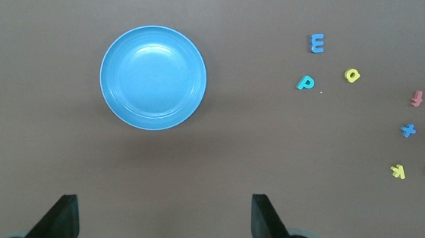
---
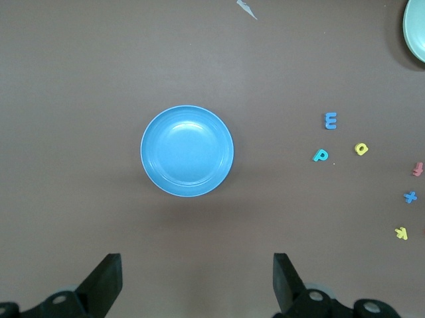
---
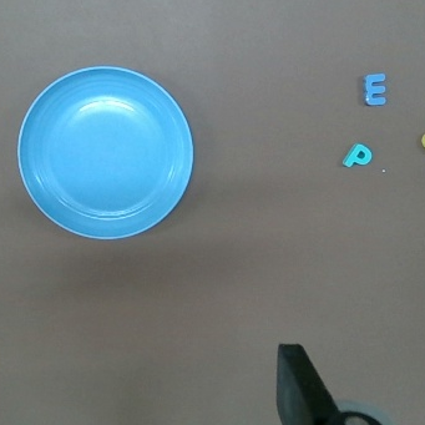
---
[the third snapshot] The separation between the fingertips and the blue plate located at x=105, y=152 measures 16.4 inches.
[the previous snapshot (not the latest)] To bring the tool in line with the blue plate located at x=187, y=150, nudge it left.
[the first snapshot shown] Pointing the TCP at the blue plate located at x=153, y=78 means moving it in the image up.
